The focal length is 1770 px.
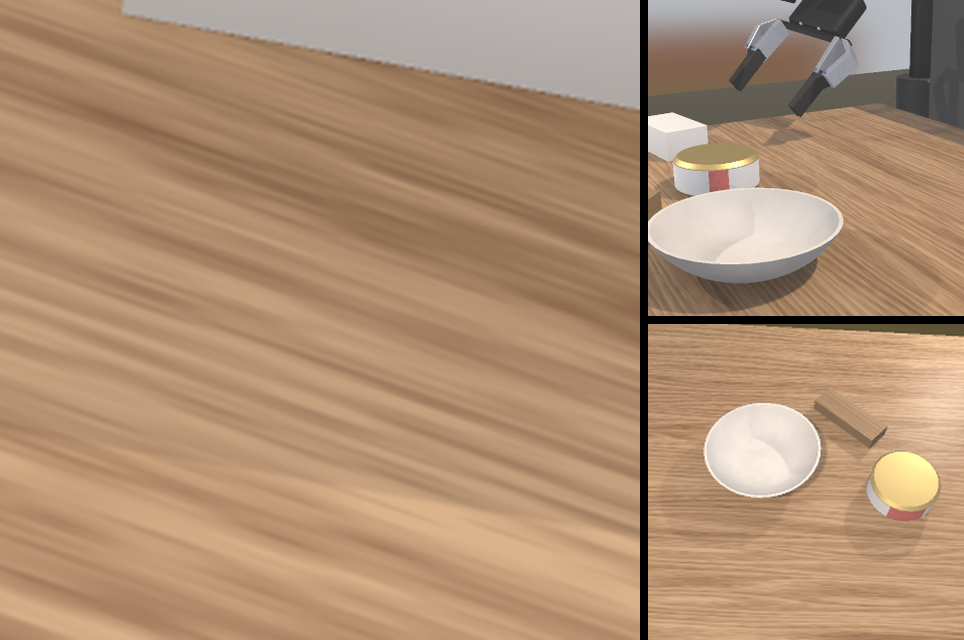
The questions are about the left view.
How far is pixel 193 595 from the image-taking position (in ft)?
0.59

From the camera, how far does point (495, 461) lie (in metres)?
0.19

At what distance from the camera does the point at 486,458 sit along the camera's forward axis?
0.620 ft

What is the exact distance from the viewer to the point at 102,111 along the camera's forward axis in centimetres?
19.9

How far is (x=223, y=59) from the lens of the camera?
0.668ft
